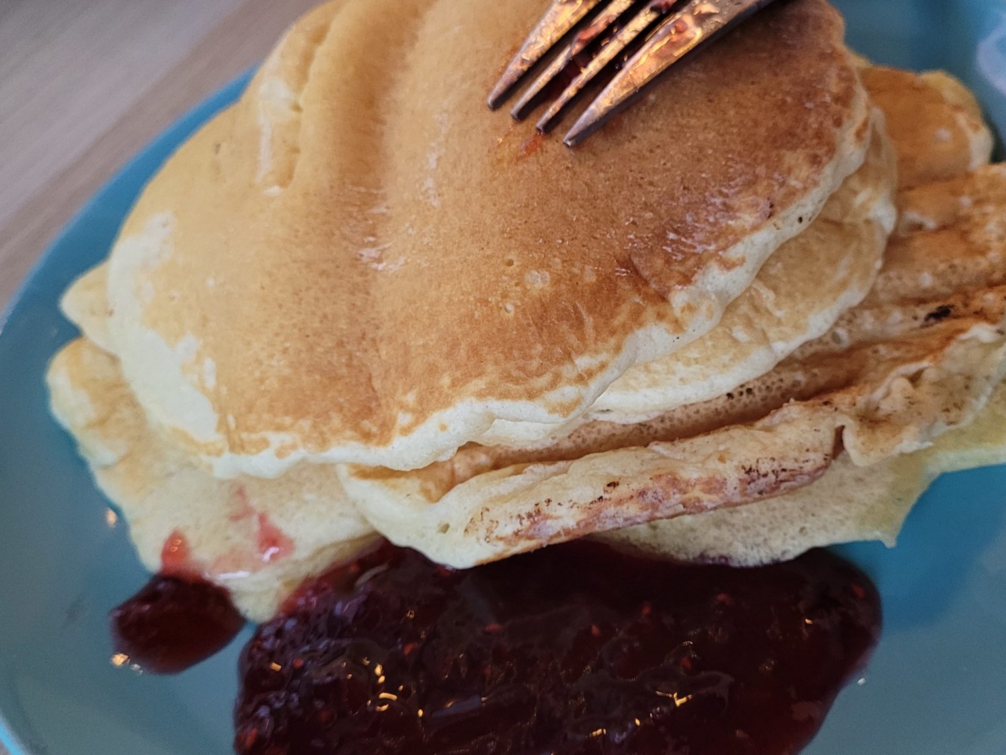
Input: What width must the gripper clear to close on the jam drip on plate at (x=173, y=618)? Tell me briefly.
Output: The jam drip on plate at (x=173, y=618): about 2.4 cm.
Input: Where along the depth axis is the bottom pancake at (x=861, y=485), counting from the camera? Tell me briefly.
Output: Approximately 19.2 cm.
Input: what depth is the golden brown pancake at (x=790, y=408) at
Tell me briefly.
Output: About 18.4 cm.
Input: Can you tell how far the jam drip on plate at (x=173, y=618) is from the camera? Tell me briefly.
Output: Approximately 20.1 cm.
